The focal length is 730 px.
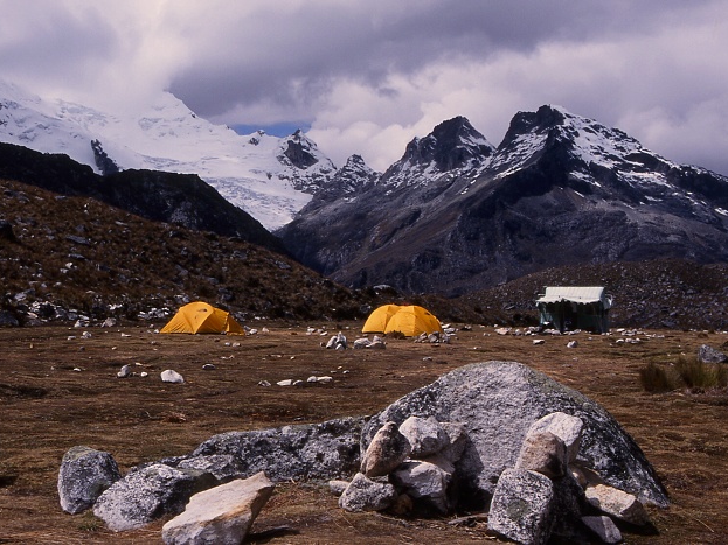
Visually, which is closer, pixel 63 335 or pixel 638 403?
pixel 638 403

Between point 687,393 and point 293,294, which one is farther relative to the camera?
point 293,294

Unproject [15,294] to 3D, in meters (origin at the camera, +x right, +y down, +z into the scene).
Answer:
(-15.56, 0.99, 32.18)

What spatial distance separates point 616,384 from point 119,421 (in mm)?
11640

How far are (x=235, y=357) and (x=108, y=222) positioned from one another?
1116 inches

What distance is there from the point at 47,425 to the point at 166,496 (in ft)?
18.1

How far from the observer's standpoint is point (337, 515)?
21.0 feet

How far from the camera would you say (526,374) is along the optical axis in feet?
24.9

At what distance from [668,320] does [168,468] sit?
251 feet

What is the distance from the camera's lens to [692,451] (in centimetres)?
1008

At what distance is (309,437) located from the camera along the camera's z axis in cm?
791

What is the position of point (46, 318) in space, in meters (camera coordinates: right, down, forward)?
(-13.82, 1.98, 31.34)

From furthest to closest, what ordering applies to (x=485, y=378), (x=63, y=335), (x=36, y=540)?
(x=63, y=335)
(x=485, y=378)
(x=36, y=540)

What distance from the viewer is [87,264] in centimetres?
3913

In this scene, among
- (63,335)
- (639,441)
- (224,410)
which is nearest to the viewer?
(639,441)

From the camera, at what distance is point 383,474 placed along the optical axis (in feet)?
21.9

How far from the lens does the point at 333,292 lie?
50.9 metres

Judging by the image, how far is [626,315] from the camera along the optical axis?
79.9 meters

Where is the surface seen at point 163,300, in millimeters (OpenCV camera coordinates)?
(-10888, 1520, 39193)

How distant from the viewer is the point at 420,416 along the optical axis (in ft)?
24.8

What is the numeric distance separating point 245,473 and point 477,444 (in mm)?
2343

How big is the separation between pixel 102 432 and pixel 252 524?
547cm

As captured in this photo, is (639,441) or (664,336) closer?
(639,441)
